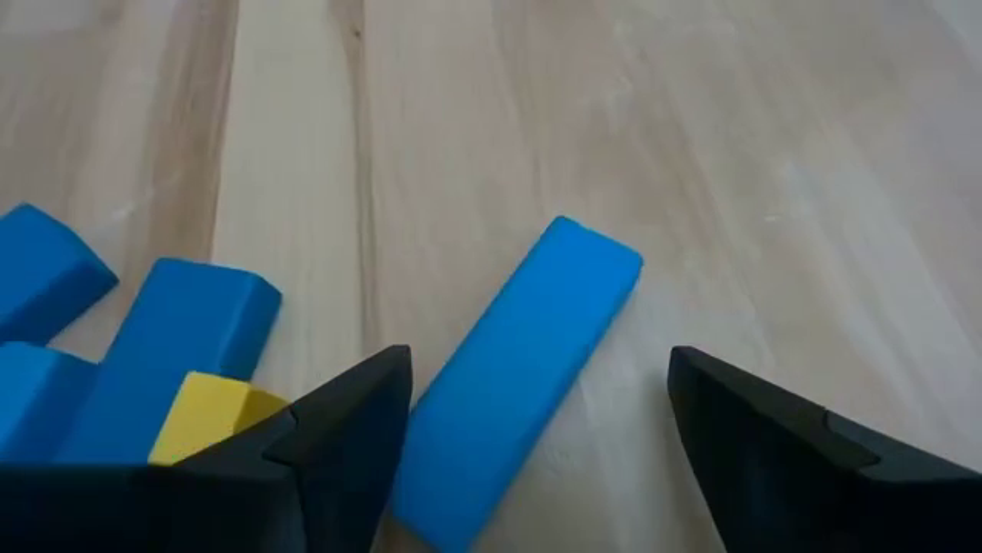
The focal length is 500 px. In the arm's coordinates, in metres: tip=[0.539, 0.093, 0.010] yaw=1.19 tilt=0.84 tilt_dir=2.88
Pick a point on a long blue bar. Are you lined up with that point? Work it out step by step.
Long blue bar: at (519, 378)
Going straight down, the gripper lands at: (545, 364)
Error right in the image ≈ -0.005 m
Error up in the image ≈ -0.003 m
Image right, in the arm's axes = (cos(yaw), sin(yaw)) = (cos(1.19), sin(1.19)) = (0.372, 0.928)
Image up, in the arm's axes = (-sin(yaw), cos(yaw)) = (-0.928, 0.372)
Move = error right × image right + error up × image up = -0.005 × (0.372, 0.928) + (-0.003) × (-0.928, 0.372) = (0.001, -0.006) m
Goal = tip + move = (0.539, 0.093) + (0.001, -0.006) = (0.540, 0.087) m
Distance to move = √(0.001² + (-0.006)²) = 0.006 m
Lined up (within 0.02 m)? 0.006 < 0.02, so yes
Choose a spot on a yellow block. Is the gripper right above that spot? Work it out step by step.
Yellow block: at (214, 415)
Going straight down, the gripper lands at: (545, 364)
Error right in the image ≈ -0.064 m
Error up in the image ≈ -0.013 m
Image right, in the arm's axes = (cos(yaw), sin(yaw)) = (cos(1.19), sin(1.19)) = (0.372, 0.928)
Image up, in the arm's axes = (-sin(yaw), cos(yaw)) = (-0.928, 0.372)
Move = error right × image right + error up × image up = -0.064 × (0.372, 0.928) + (-0.013) × (-0.928, 0.372) = (-0.012, -0.064) m
Goal = tip + move = (0.539, 0.093) + (-0.012, -0.064) = (0.527, 0.029) m
Distance to move = √((-0.012)² + (-0.064)²) = 0.065 m
Lined up (within 0.02 m)? 0.065 ≥ 0.02, so no
